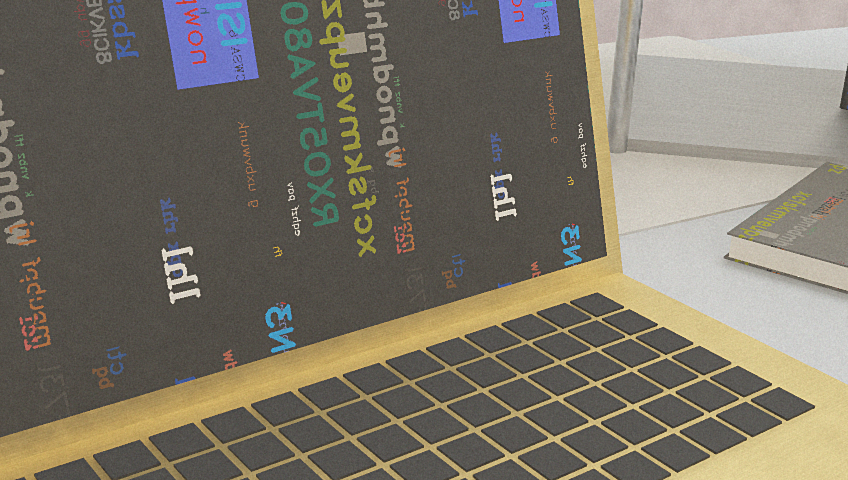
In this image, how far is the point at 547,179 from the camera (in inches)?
19.15

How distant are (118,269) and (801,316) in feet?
0.98

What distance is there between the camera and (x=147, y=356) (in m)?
0.39

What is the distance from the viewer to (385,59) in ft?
1.43

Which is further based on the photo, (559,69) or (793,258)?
(793,258)

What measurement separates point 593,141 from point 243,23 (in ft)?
0.57

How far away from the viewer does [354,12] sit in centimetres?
42.6

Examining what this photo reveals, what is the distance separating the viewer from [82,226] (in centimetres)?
37.1

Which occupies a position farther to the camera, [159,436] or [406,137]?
[406,137]

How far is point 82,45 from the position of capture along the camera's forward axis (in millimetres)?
368

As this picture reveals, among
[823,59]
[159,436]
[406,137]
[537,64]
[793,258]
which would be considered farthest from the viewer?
[823,59]

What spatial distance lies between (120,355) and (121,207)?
1.94 inches

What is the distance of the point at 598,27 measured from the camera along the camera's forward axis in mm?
1355

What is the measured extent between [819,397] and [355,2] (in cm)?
22.4

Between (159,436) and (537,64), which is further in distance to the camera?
(537,64)

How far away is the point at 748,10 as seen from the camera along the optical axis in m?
1.45

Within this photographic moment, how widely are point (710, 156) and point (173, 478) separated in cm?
44.6

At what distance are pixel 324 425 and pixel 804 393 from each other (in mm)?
177

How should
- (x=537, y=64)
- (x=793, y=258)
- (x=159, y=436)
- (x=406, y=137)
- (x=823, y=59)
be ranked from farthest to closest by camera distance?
(x=823, y=59) → (x=793, y=258) → (x=537, y=64) → (x=406, y=137) → (x=159, y=436)

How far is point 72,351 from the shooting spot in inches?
14.63

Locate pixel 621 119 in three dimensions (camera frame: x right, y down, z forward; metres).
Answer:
(0.120, -0.073, 0.696)

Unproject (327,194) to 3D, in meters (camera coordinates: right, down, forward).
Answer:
(-0.036, -0.017, 0.424)

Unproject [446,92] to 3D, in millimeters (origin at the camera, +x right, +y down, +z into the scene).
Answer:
(9, -58, 453)
